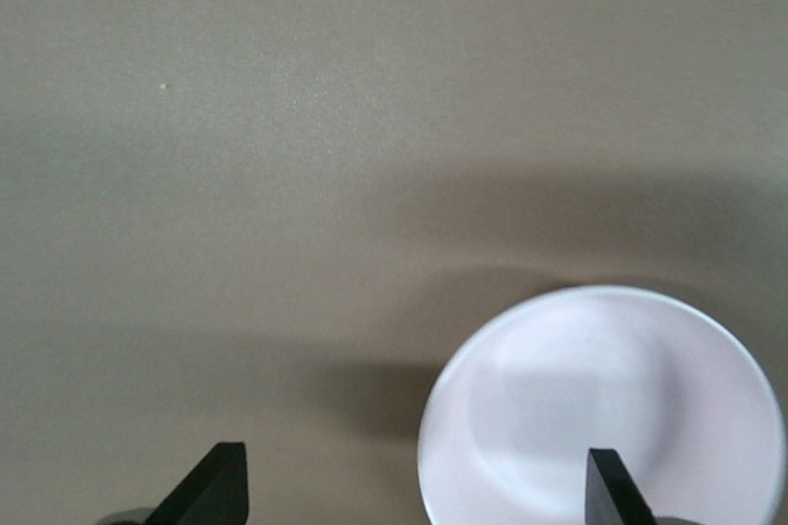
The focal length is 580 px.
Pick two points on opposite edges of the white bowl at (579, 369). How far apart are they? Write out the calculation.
Physical size ≈ 12.0 cm
Edges: (421, 491), (771, 390)
Size in pixels = sqrt((771 - 421)^2 + (491 - 390)^2) = 364 px
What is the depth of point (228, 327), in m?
0.232
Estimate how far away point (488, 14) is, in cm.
20.9
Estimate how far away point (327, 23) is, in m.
0.211
